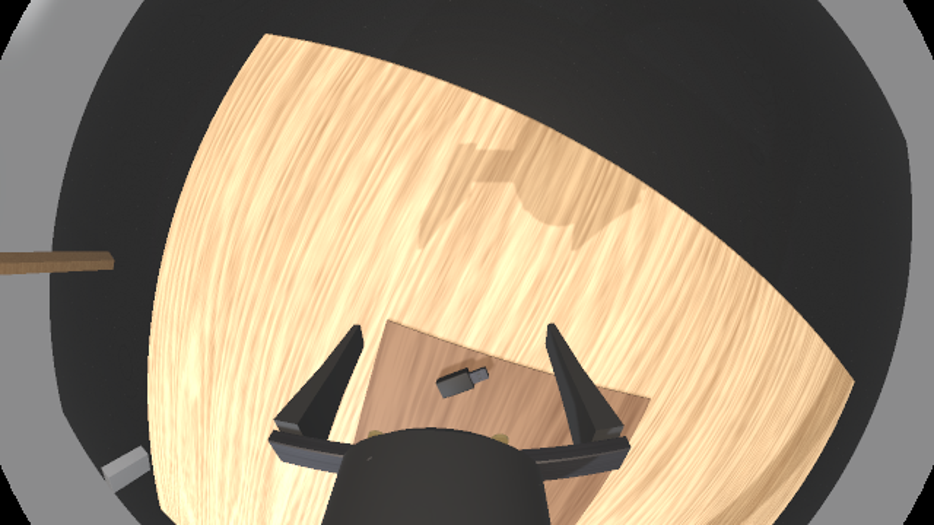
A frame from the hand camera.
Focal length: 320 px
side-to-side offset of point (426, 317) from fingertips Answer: 0.021 metres to the left
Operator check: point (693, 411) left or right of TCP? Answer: right
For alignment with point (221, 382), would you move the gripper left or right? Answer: left
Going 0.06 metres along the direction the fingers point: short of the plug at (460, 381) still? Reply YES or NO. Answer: NO
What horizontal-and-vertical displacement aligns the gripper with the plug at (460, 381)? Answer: 0.002 metres to the right; 0.058 metres down
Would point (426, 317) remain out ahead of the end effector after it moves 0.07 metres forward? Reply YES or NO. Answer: NO
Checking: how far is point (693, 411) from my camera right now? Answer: 0.210 metres
